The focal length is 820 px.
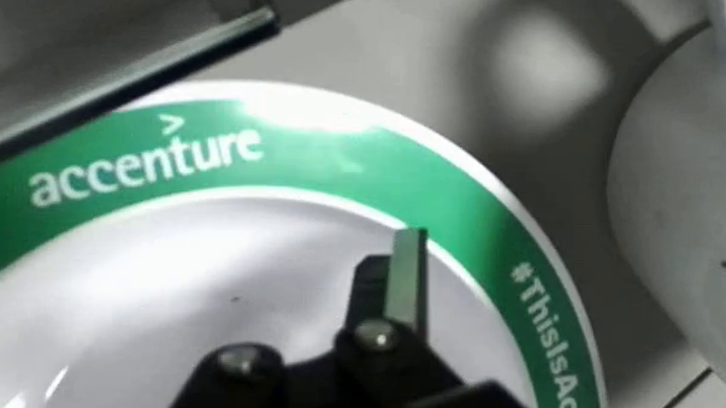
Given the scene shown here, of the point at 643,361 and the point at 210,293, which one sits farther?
the point at 643,361

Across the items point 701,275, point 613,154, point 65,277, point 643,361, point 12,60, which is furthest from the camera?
point 643,361

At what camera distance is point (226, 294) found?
183 millimetres

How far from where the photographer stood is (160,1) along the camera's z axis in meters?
0.104

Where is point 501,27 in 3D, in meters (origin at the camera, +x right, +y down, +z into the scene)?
(0.030, -0.039, 0.176)

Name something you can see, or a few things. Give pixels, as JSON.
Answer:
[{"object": "clear box", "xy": [66, 5]}]

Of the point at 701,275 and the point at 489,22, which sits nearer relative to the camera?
the point at 701,275

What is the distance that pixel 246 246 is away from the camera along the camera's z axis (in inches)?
6.99

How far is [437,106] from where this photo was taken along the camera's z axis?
18.2cm

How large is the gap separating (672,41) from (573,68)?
2.4 cm

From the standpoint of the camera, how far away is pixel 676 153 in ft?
0.537

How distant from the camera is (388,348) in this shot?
0.115m

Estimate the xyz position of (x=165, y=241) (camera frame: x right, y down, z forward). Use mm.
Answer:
(-40, 7, 171)

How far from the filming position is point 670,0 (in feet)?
0.584

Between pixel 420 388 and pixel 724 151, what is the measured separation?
0.083 metres

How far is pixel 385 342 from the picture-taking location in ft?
0.382

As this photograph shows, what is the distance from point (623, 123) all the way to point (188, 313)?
0.106 m

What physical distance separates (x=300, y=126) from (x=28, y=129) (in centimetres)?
6.1
